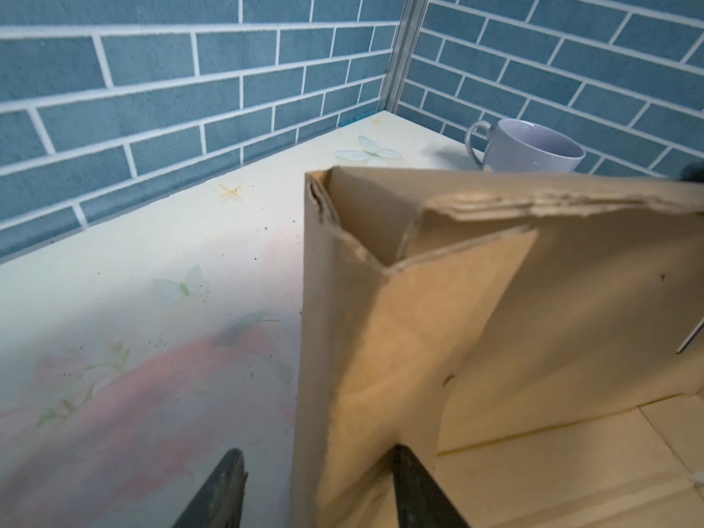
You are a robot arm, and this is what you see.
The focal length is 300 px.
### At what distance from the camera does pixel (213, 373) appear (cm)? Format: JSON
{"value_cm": 19.3}

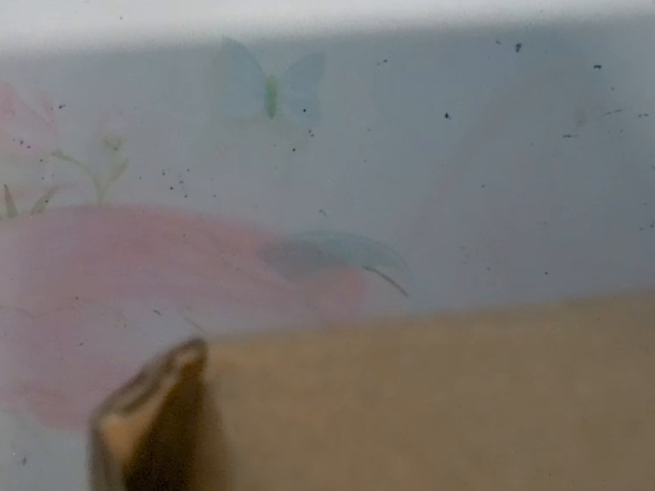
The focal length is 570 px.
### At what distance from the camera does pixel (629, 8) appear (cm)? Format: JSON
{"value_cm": 32.5}

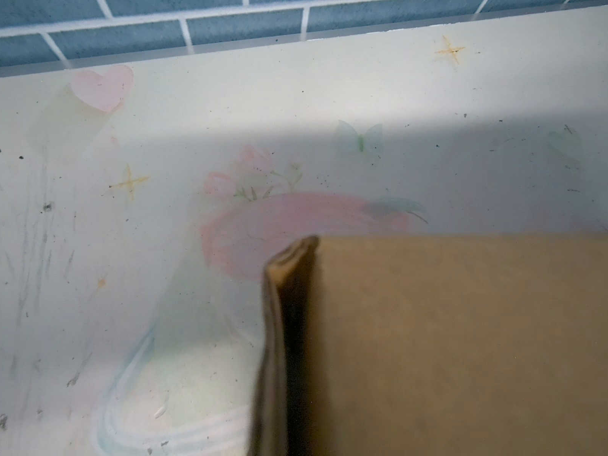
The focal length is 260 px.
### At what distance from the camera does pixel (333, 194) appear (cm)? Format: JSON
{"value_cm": 21.8}

